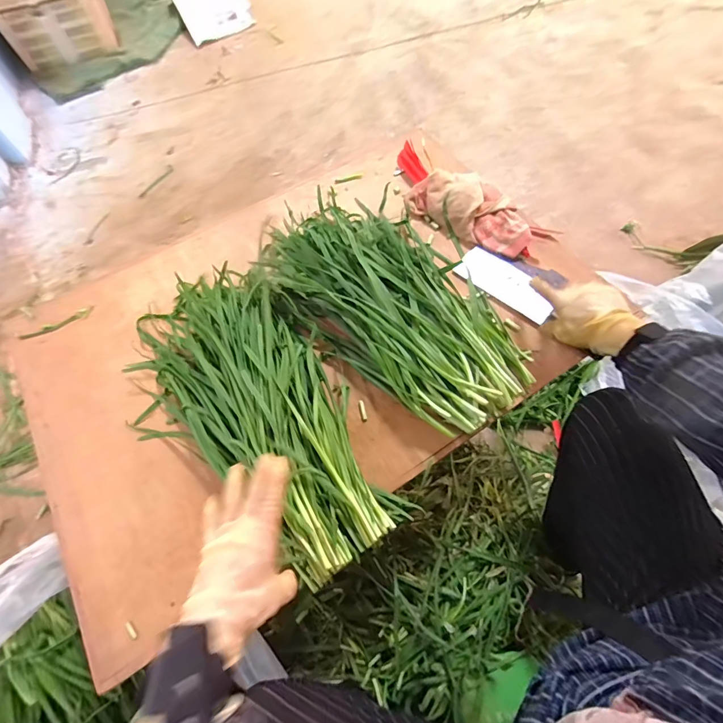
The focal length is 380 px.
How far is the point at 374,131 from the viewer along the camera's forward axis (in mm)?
1435

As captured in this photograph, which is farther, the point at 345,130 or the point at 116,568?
the point at 345,130

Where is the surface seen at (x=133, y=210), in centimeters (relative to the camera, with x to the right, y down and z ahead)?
(-79.0, -52.2, 132.2)

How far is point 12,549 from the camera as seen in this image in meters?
0.86

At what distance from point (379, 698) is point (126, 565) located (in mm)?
432

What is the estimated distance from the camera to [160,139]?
4.810 ft

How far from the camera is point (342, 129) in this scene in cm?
146.3

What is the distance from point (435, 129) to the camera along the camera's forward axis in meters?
1.32

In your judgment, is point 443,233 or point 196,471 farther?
point 443,233

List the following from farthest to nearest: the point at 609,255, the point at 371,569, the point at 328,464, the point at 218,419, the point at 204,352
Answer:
the point at 609,255, the point at 371,569, the point at 204,352, the point at 218,419, the point at 328,464

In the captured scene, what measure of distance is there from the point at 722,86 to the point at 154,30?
2.37 m

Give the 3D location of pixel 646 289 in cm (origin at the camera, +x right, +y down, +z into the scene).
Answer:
(64.5, -16.4, 86.5)

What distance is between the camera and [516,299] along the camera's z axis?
656 mm

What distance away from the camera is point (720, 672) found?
0.24 metres

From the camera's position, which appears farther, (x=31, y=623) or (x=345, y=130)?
(x=345, y=130)

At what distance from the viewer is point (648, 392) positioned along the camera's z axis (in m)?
0.42

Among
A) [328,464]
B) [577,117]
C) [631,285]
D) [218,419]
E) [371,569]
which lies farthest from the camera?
[577,117]

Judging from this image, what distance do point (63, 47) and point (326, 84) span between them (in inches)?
45.73

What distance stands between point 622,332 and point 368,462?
353mm

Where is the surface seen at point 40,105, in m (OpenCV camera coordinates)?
(-1.345, -1.074, 1.599)

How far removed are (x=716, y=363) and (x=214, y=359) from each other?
620 mm

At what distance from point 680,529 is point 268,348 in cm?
54.3

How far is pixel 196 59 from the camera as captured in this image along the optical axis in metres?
1.71
